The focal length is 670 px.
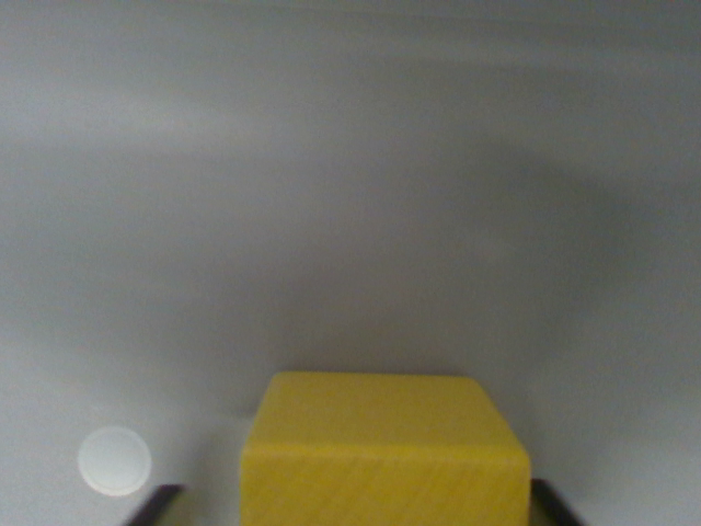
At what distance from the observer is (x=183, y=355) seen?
0.142 metres

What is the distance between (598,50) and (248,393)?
100 mm

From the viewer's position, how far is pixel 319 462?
10.2 cm

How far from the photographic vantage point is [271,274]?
140 millimetres

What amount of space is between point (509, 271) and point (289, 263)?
46 mm

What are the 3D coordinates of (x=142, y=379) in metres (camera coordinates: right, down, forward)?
(-0.045, 0.023, 0.143)

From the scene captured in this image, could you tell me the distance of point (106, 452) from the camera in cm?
14.5

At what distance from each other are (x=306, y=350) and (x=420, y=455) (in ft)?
0.149

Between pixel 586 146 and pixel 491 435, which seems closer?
pixel 491 435

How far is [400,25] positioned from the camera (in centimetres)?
13.2

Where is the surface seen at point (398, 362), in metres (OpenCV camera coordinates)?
(0.009, 0.020, 0.143)

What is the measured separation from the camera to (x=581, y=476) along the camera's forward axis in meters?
0.146

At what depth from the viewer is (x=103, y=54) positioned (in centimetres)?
13.3

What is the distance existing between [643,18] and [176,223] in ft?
0.332

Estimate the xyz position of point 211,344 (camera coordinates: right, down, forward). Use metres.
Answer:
(-0.030, 0.016, 0.142)

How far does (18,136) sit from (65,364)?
1.87 inches

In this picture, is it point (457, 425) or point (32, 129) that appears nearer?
point (457, 425)

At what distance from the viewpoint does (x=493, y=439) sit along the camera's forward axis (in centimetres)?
10.9

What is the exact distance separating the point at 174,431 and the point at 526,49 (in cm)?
10.7

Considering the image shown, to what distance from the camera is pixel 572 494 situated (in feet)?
0.481
